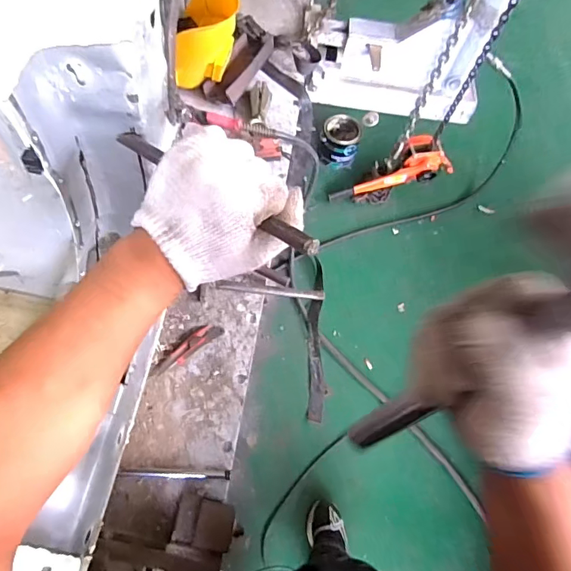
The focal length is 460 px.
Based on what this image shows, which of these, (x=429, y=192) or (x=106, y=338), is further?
(x=429, y=192)

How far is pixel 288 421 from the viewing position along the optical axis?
4.932 ft

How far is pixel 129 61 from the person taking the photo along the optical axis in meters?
0.35

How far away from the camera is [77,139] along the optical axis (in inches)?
16.34

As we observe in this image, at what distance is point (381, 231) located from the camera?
1831 mm

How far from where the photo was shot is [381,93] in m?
1.68

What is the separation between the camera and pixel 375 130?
1.81 meters

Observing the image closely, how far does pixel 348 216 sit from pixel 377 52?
60.1 centimetres

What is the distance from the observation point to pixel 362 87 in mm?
1645

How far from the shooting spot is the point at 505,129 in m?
1.90

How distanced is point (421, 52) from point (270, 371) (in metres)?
1.18

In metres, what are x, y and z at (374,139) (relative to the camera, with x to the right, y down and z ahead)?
(0.346, -0.579, 1.838)

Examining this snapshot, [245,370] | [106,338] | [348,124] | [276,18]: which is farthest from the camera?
[348,124]

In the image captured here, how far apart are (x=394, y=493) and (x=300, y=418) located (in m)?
0.36

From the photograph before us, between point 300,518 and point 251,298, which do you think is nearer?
point 251,298

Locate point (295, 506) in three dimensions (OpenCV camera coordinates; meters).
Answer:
(0.027, 0.659, 1.366)

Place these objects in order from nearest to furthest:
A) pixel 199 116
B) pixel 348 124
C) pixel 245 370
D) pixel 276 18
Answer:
pixel 245 370 < pixel 199 116 < pixel 276 18 < pixel 348 124

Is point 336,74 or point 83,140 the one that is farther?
point 336,74

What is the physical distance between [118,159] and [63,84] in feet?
0.31

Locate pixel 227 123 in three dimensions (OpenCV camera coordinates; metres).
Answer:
(-0.158, -0.436, 1.220)

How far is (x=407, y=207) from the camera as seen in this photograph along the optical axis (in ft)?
6.37

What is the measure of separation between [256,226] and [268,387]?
1.29 metres

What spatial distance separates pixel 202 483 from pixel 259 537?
0.55 meters
